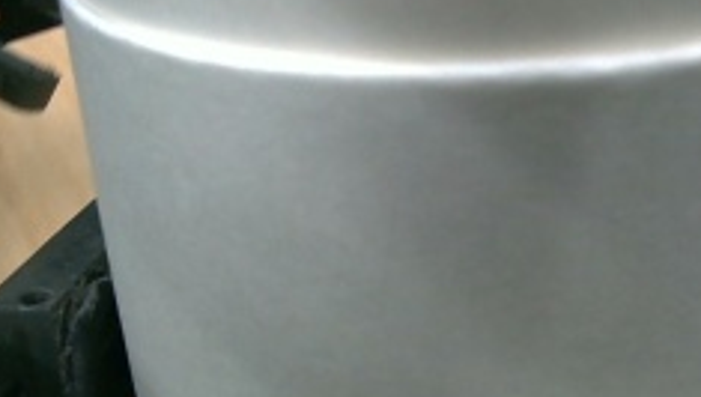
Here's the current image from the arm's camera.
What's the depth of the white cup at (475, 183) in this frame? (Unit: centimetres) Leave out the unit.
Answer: 4.1
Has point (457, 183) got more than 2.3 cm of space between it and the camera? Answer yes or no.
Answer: Yes
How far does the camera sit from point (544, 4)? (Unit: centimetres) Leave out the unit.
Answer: 3.7
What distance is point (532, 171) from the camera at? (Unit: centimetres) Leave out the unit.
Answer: 4.1
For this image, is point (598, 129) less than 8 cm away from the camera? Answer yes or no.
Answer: Yes
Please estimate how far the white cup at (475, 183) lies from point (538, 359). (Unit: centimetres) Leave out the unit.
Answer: 1.6
